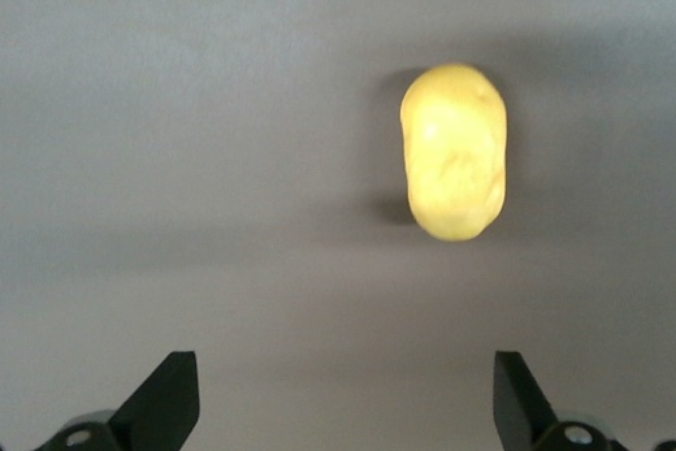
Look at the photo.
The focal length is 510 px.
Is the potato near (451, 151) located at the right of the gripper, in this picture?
Yes
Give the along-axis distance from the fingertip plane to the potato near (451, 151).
Around 8.4cm
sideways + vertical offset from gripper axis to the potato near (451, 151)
Right 4.5cm / up 7.6cm
